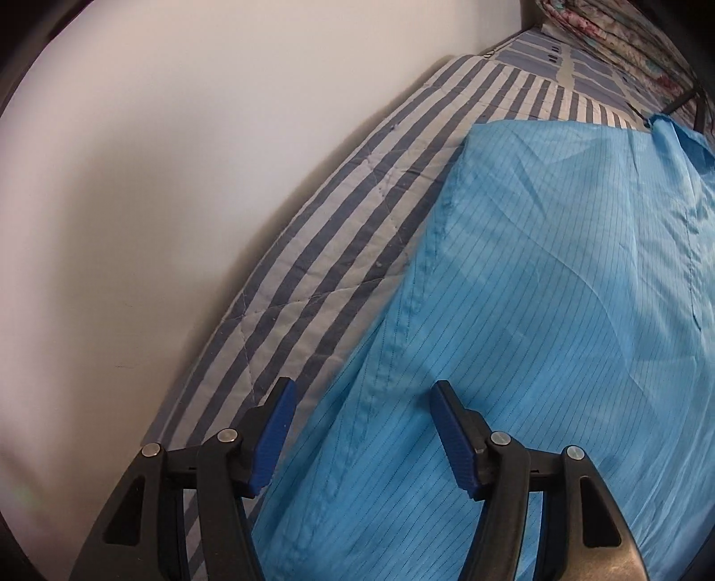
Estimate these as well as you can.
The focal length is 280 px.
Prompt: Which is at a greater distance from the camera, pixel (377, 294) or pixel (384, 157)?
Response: Pixel (384, 157)

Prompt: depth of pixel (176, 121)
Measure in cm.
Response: 10.6 centimeters

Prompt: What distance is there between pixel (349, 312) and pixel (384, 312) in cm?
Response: 2.1 centimeters

